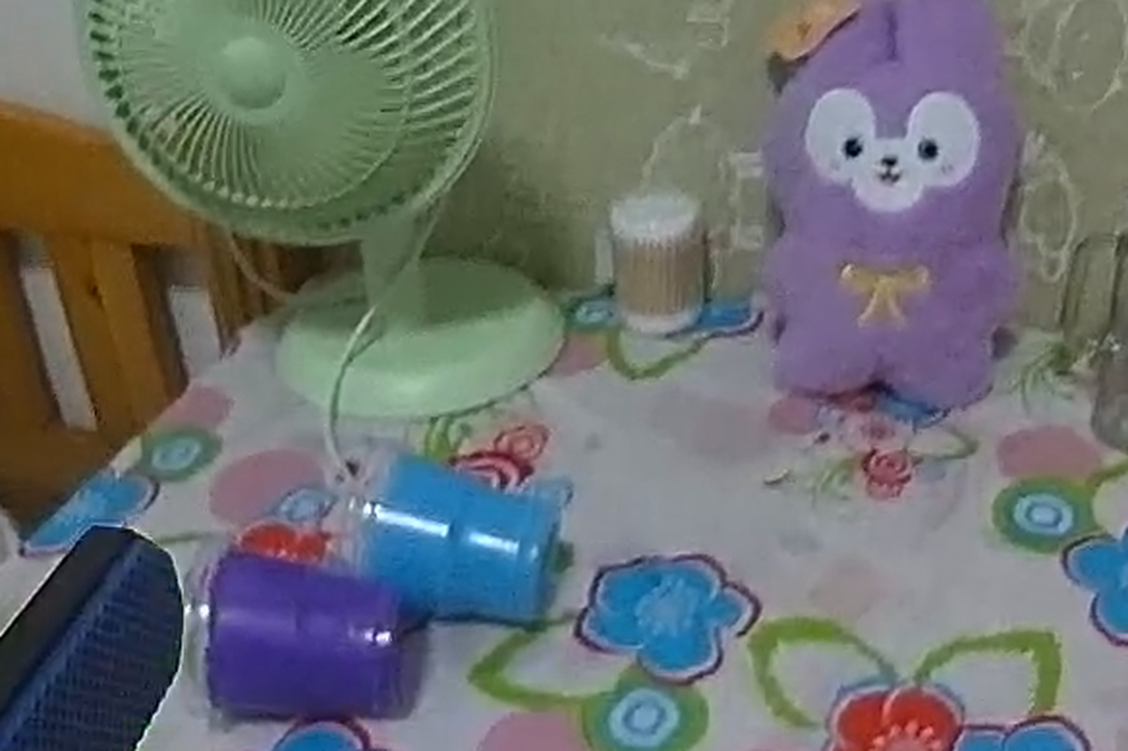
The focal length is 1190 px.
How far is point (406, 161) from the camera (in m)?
0.562
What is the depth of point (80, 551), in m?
0.099
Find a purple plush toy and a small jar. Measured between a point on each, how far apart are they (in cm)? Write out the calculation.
Purple plush toy: pixel (893, 215), depth ≈ 60.8 cm
Small jar: pixel (661, 263), depth ≈ 70.9 cm
Difference in the image plane ≈ 12.4 cm
Depth difference = 70.9 - 60.8 = 10.1 cm
Straight-line distance = √(difference in the image plane² + depth difference²) = √(12.4² + 10.1²) = 16.0 cm
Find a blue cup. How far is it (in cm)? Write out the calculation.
Location: (468, 533)
Edges: (360, 520), (557, 583)
Size in pixels = √((557 - 360)² + (583 - 520)²) = 207 px
True size ≈ 8.4 cm
Distance = focal length · true size / size in pixels = 1190 · 8.4 / 207 = 48.3 cm
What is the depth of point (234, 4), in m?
0.516
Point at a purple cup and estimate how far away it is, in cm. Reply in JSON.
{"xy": [304, 634], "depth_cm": 40.9}
